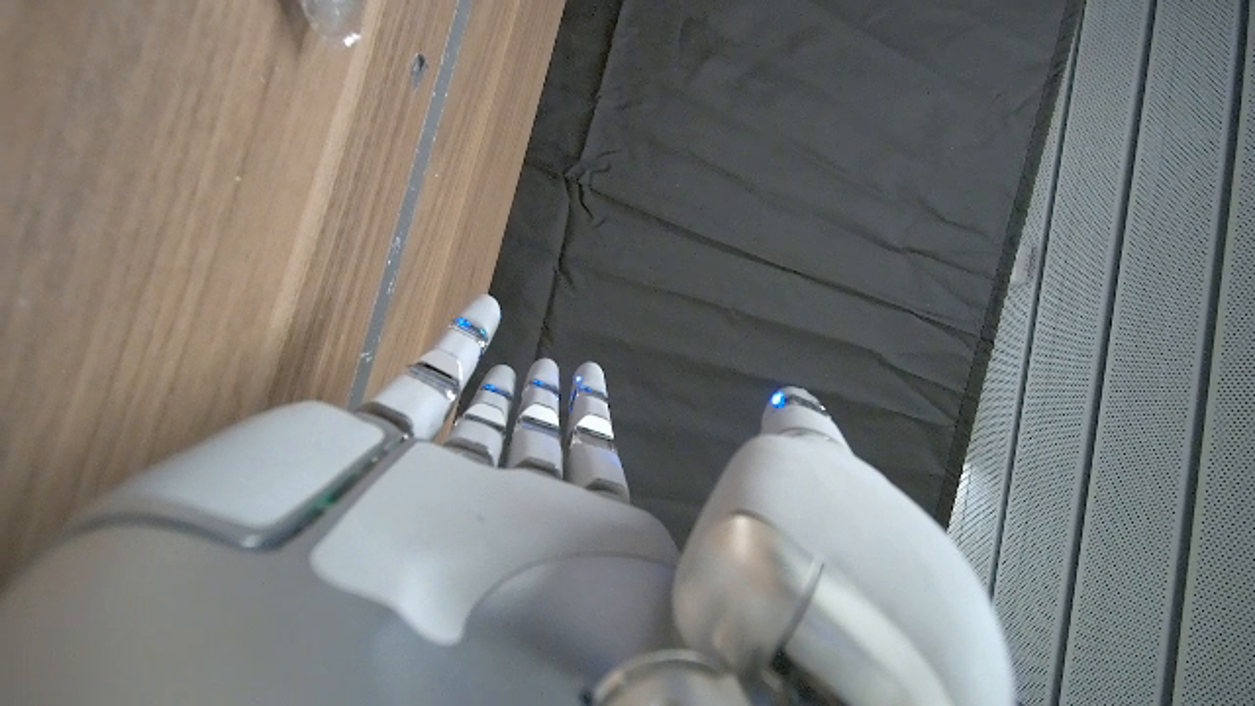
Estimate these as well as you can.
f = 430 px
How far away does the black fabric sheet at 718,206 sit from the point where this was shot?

26.9 in

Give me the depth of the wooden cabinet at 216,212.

5.2 in

